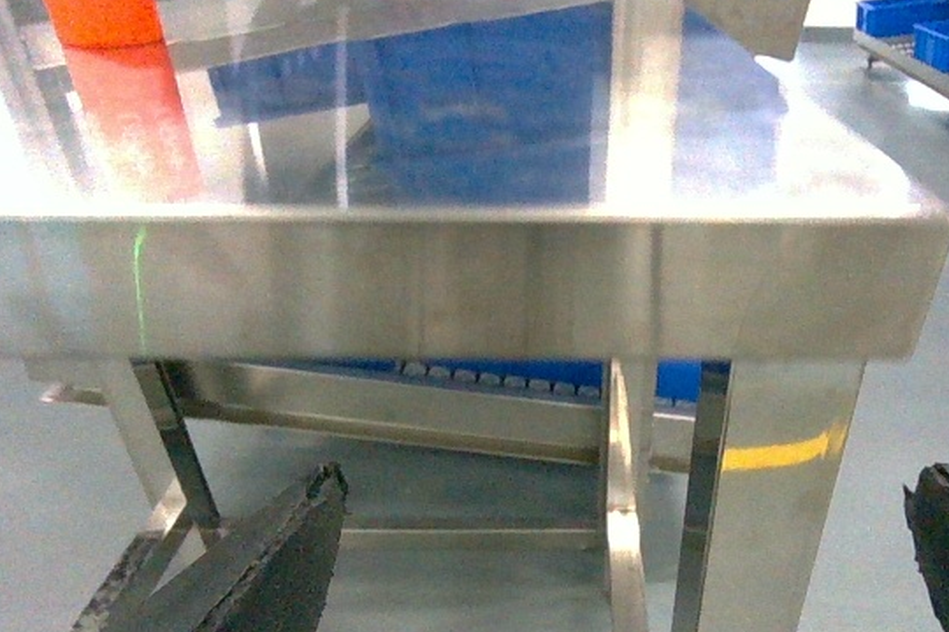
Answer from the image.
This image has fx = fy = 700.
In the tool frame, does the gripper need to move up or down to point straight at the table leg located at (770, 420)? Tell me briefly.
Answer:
The gripper should go down.
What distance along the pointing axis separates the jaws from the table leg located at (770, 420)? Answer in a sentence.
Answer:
To be level with the table leg located at (770, 420), the gripper must still advance 8.7 centimetres.
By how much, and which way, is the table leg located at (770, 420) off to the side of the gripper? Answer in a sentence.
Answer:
Measured left/right from the fingertips, the table leg located at (770, 420) sits 5.1 centimetres right.
